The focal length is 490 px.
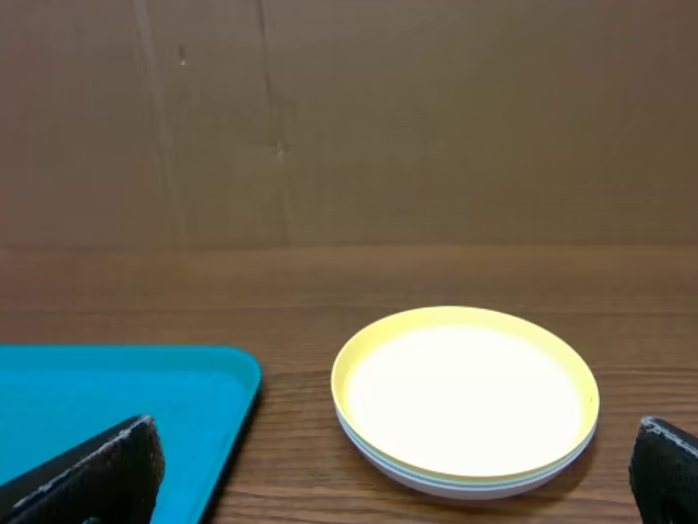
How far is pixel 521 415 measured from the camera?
334 mm

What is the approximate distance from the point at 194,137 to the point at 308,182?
149mm

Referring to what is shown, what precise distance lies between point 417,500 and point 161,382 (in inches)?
9.14

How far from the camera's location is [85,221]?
2.289 feet

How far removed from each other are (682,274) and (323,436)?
433mm

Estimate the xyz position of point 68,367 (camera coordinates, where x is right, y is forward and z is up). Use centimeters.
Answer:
(-23.8, 44.0, -9.0)

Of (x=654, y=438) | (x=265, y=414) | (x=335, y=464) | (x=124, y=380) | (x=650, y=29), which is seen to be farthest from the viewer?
(x=650, y=29)

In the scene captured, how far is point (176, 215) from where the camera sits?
2.216 ft

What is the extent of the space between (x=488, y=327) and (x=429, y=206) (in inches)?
9.61

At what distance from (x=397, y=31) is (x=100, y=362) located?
44.4cm

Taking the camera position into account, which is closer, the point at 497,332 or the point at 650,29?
the point at 497,332

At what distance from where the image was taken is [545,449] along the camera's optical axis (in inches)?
12.01

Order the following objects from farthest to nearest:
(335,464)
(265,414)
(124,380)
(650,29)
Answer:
(650,29)
(124,380)
(265,414)
(335,464)

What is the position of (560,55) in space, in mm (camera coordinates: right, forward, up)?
(236, 525, 230)

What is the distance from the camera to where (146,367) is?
1.409 feet

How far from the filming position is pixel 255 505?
0.300 meters

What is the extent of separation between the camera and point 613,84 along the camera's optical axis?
0.528 metres

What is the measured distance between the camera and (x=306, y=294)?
537 millimetres

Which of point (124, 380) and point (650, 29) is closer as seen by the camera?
point (124, 380)

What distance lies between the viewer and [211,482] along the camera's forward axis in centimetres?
29.9

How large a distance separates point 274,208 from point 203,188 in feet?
0.310

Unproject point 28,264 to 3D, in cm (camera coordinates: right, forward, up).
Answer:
(-41.1, 66.9, -0.3)
